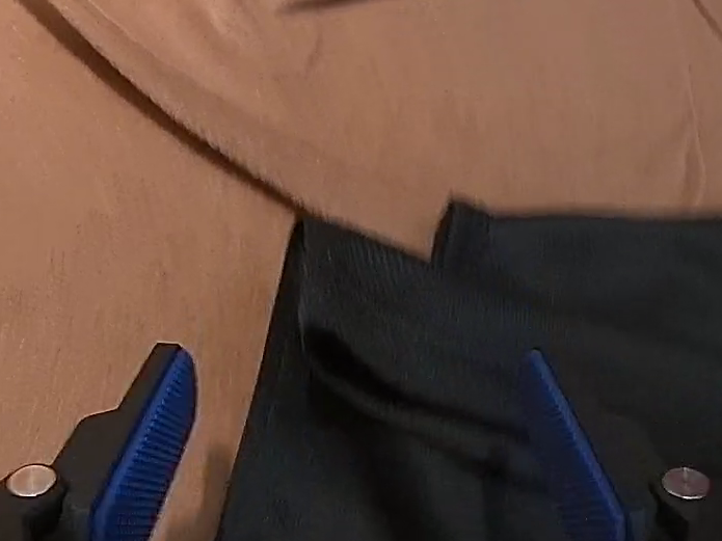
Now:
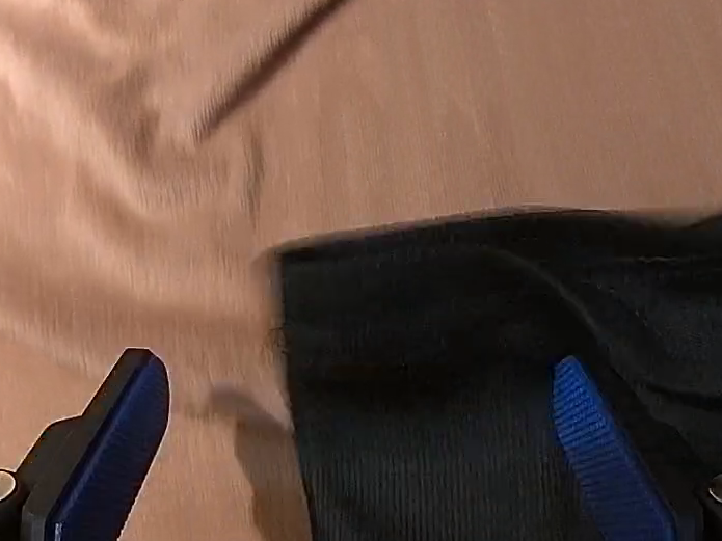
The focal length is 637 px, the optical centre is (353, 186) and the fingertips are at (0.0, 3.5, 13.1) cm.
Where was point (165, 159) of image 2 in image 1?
[252, 10]
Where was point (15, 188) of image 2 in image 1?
out of view
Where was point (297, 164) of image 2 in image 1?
[345, 68]
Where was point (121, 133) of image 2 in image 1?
out of view
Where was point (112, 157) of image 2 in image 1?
out of view
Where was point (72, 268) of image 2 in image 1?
[151, 42]
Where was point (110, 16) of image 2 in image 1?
out of view
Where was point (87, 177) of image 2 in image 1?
out of view
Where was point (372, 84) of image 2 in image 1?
[406, 52]
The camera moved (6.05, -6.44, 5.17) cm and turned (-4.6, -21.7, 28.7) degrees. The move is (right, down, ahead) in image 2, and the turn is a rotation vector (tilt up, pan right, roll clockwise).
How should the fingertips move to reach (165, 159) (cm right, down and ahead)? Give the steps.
Match in image 1: (252, 10)
Lens distortion: small
With the camera's turn undone = (252, 10) rotated by (4.6, 21.7, -28.7) degrees = (400, -30)
Shift in x = 400 - 165 = 235 px
Pixels from centre = 400 - 353 = 47 px
Depth = (focal length * move right - pixels from centre * move ahead) / shift = (637 * 6.05 - 47 * 5.17) / 235 = (3853.85 - 242.99) / 235 = 3610.86 / 235 = 15.4 cm
Right of the camera ~ -4.7 cm
Down from the camera ~ -0.7 cm
Offset = (right, down, depth) - fingertips = (-4.7, -0.7, 15.4) - (0.0, 3.5, 13.1) = (-4.7, -4.2, 2.3) cm
Between the fingers? no
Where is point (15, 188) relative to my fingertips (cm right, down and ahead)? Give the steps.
Match in image 1: out of view, so can't triangulate
Depth ~ 17.1 cm
Right of the camera ~ -10.1 cm
Down from the camera ~ 0.1 cm
Offset = (right, down, depth) - fingertips = (-10.1, 0.1, 17.1) - (0.0, 3.5, 13.1) = (-10.1, -3.4, 4.0) cm
Between the fingers? no
